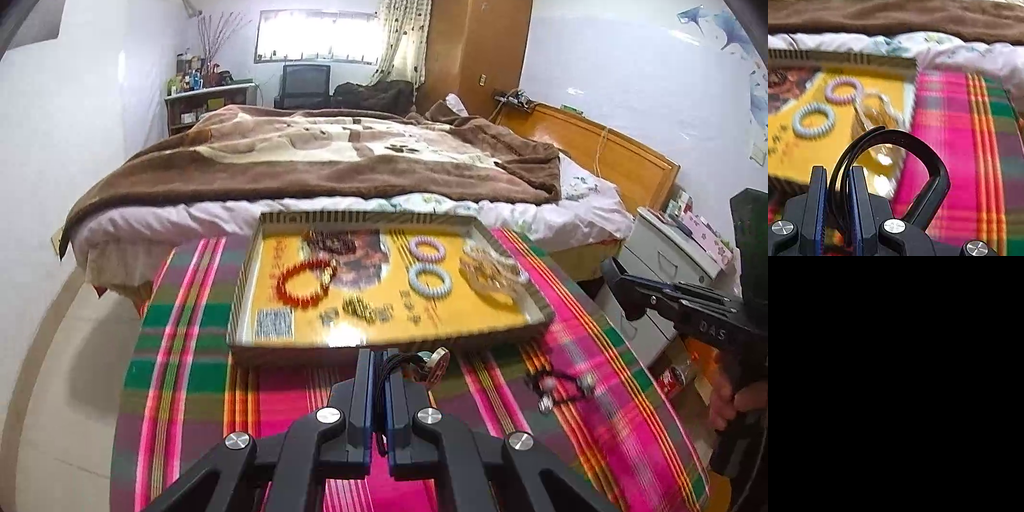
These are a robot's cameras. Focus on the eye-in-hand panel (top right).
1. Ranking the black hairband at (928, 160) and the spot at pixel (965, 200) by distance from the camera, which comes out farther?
spot at pixel (965, 200)
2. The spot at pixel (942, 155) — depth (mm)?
298
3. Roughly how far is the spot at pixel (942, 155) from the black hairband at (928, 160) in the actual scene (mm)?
165
